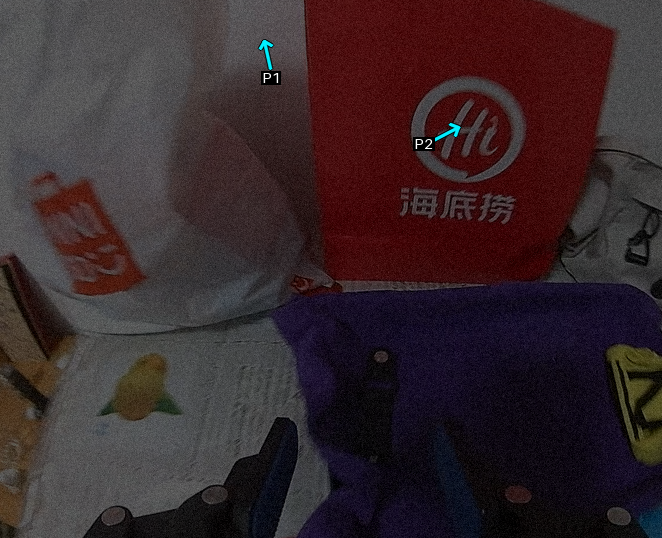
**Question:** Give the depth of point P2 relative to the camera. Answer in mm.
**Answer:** 232 mm

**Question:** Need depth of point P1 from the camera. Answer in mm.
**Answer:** 294 mm

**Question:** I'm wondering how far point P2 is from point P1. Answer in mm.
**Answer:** 208 mm

